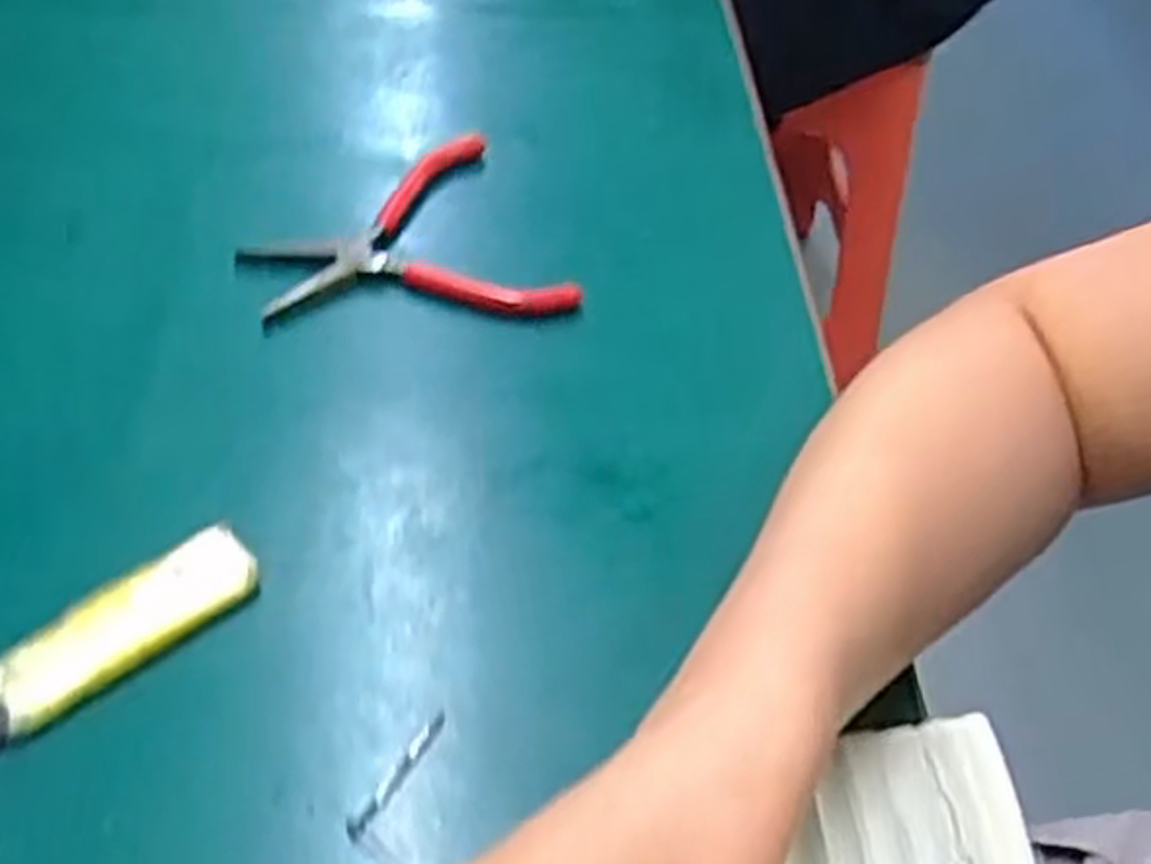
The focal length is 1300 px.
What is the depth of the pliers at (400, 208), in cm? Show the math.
Edge pixels: (267, 304), (583, 302)
Real size across the line of sight ~ 12.2 cm
Size in pixels = sqrt((583 - 267)**2 + (304 - 302)**2) = 316 px
Depth = focal length * real size / size in pixels = 1300 * 12.2 / 316 = 50.2 cm
